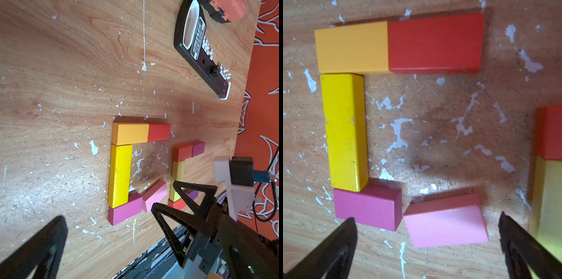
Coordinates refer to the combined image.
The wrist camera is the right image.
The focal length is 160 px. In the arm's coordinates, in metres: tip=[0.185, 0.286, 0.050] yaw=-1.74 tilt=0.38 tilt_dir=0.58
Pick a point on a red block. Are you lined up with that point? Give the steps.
Red block: pixel (435, 42)
Where the gripper would land: (441, 192)
Offset right in the picture ≈ -0.002 m
Offset up in the picture ≈ 0.103 m
Picture right, in the arm's axes = (cos(yaw), sin(yaw)) = (cos(-1.74), sin(-1.74)) = (-0.168, -0.986)
Picture up, in the arm's axes = (-sin(yaw), cos(yaw)) = (0.986, -0.168)
Move = offset right × picture right + offset up × picture up = -0.002 × (-0.168, -0.986) + 0.103 × (0.986, -0.168) = (0.102, -0.015) m
Target = tip + move = (0.185, 0.286) + (0.102, -0.015) = (0.287, 0.271) m
Distance to move = √(0.102² + (-0.015)²) = 0.103 m
Lined up (within 0.02 m)? 0.103 ≥ 0.02, so no
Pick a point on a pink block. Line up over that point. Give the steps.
Pink block: pixel (445, 224)
Where the gripper would land: (441, 192)
Offset right in the picture ≈ 0.006 m
Offset up in the picture ≈ -0.016 m
Picture right, in the arm's axes = (cos(yaw), sin(yaw)) = (cos(-1.74), sin(-1.74)) = (-0.168, -0.986)
Picture up, in the arm's axes = (-sin(yaw), cos(yaw)) = (0.986, -0.168)
Move = offset right × picture right + offset up × picture up = 0.006 × (-0.168, -0.986) + (-0.016) × (0.986, -0.168) = (-0.017, -0.003) m
Target = tip + move = (0.185, 0.286) + (-0.017, -0.003) = (0.168, 0.283) m
Distance to move = √((-0.017)² + (-0.003)²) = 0.017 m
Lined up already (within 0.02 m)? 0.017 < 0.02, so yes
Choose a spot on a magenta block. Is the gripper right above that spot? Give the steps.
Magenta block: pixel (366, 207)
Where the gripper would land: (441, 192)
Offset right in the picture ≈ -0.062 m
Offset up in the picture ≈ -0.014 m
Picture right, in the arm's axes = (cos(yaw), sin(yaw)) = (cos(-1.74), sin(-1.74)) = (-0.168, -0.986)
Picture up, in the arm's axes = (-sin(yaw), cos(yaw)) = (0.986, -0.168)
Move = offset right × picture right + offset up × picture up = -0.062 × (-0.168, -0.986) + (-0.014) × (0.986, -0.168) = (-0.003, 0.063) m
Target = tip + move = (0.185, 0.286) + (-0.003, 0.063) = (0.182, 0.349) m
Distance to move = √((-0.003)² + 0.063²) = 0.063 m
Lined up (within 0.02 m)? 0.063 ≥ 0.02, so no
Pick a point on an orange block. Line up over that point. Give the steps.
Orange block: pixel (352, 47)
Where the gripper would land: (441, 192)
Offset right in the picture ≈ -0.064 m
Offset up in the picture ≈ 0.105 m
Picture right, in the arm's axes = (cos(yaw), sin(yaw)) = (cos(-1.74), sin(-1.74)) = (-0.168, -0.986)
Picture up, in the arm's axes = (-sin(yaw), cos(yaw)) = (0.986, -0.168)
Move = offset right × picture right + offset up × picture up = -0.064 × (-0.168, -0.986) + 0.105 × (0.986, -0.168) = (0.114, 0.045) m
Target = tip + move = (0.185, 0.286) + (0.114, 0.045) = (0.299, 0.331) m
Distance to move = √(0.114² + 0.045²) = 0.123 m
Lined up already (within 0.02 m)? 0.123 ≥ 0.02, so no
